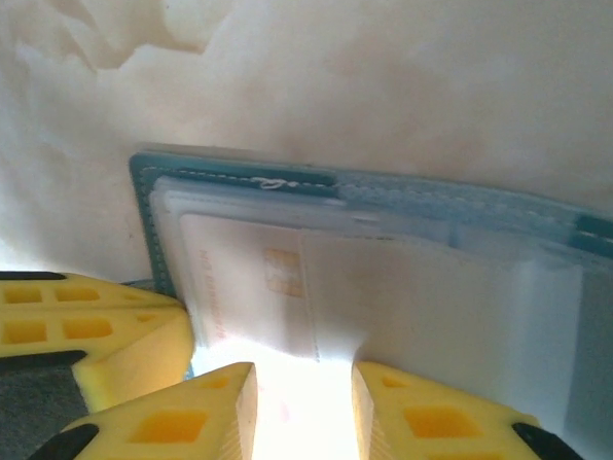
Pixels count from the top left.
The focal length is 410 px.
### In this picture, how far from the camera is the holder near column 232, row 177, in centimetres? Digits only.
9.3

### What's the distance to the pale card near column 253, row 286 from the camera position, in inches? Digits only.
3.9

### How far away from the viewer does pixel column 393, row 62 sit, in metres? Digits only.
0.070

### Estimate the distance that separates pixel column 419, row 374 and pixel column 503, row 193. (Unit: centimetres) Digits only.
4.5

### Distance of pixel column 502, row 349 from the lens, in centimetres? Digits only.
8.1

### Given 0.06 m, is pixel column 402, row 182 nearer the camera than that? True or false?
false

